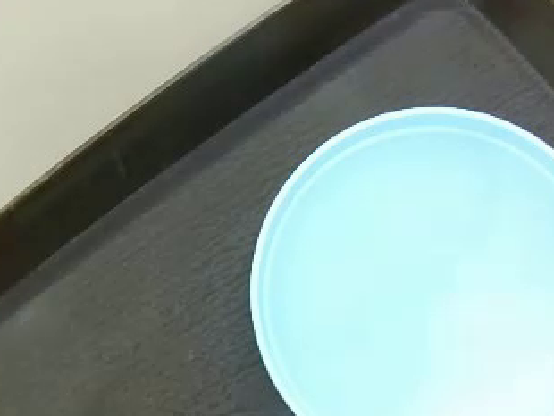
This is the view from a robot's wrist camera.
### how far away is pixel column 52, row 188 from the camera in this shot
Roughly 10.0 inches from the viewpoint.

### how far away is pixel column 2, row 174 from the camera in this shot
Roughly 11.3 inches from the viewpoint.

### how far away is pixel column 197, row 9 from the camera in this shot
Roughly 11.6 inches from the viewpoint.

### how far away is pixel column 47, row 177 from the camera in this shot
Roughly 9.8 inches from the viewpoint.

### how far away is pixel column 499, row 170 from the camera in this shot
Roughly 7.7 inches from the viewpoint.

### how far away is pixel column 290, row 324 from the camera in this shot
Roughly 7.5 inches from the viewpoint.

